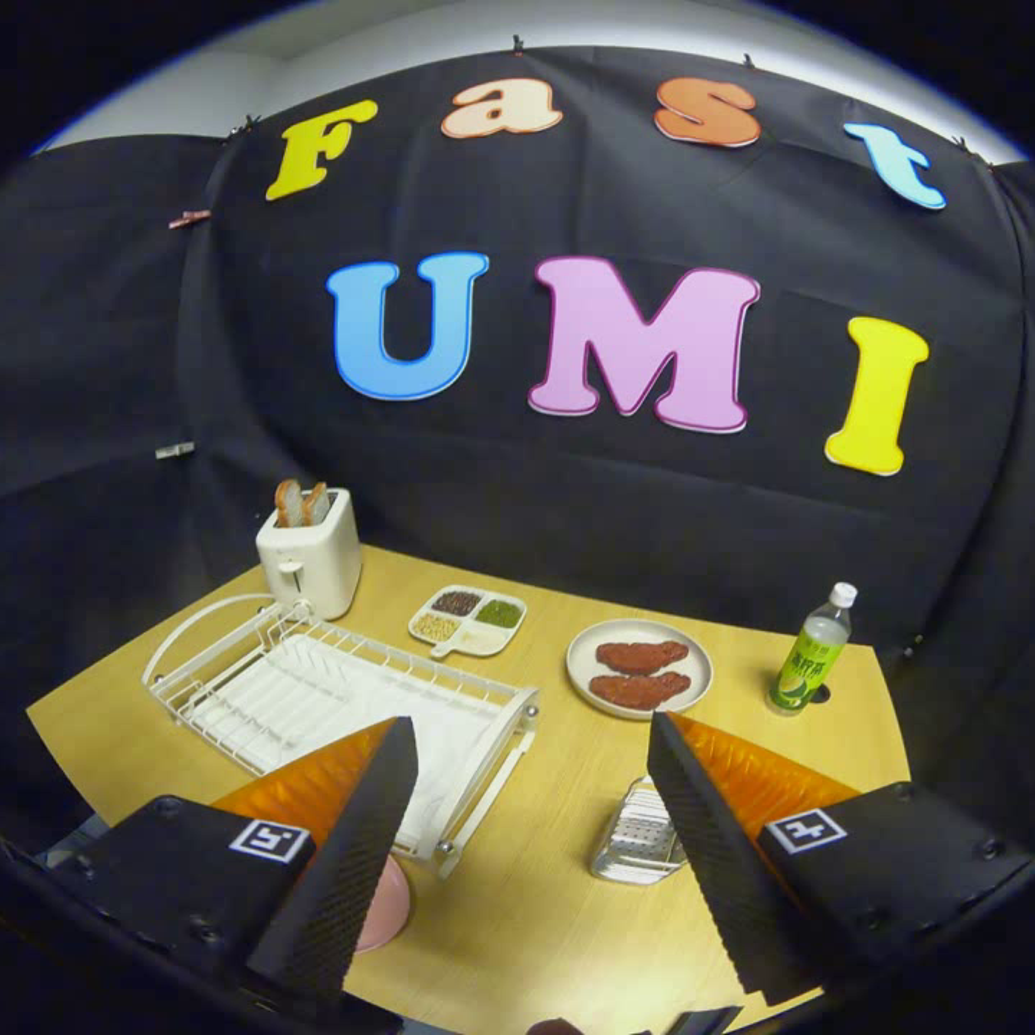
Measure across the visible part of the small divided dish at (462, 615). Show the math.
Real size ~ 17.1 cm
Edge pixels: (410, 622), (522, 618)
Size in the image = sqrt((522 - 410)**2 + (622 - 618)**2) = 112 px
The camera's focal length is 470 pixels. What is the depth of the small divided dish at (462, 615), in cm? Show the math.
Depth = focal length * real size / size in the image = 470 * 17.1 / 112 = 71.8 cm
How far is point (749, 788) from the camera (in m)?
0.089
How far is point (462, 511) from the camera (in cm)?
88.6
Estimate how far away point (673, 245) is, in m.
0.578
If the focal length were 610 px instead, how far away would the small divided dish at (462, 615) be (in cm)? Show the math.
Depth = focal length * real size / size in the image = 610 * 17.1 / 112 = 93.1 cm
